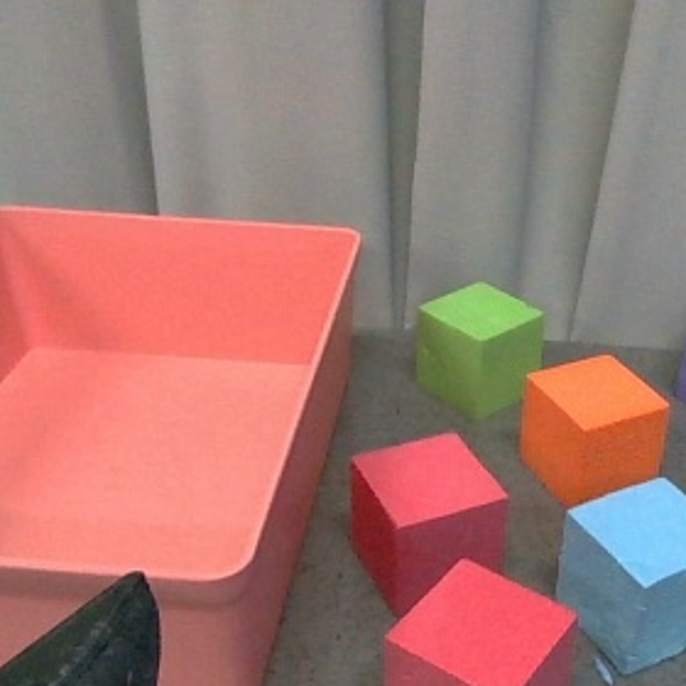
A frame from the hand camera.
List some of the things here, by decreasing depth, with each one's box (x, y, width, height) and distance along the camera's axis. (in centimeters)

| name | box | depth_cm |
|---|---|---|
| green cube | [417, 282, 127, 137] | 60.9 |
| orange cube | [522, 355, 147, 152] | 53.1 |
| pink cube | [350, 434, 160, 181] | 46.5 |

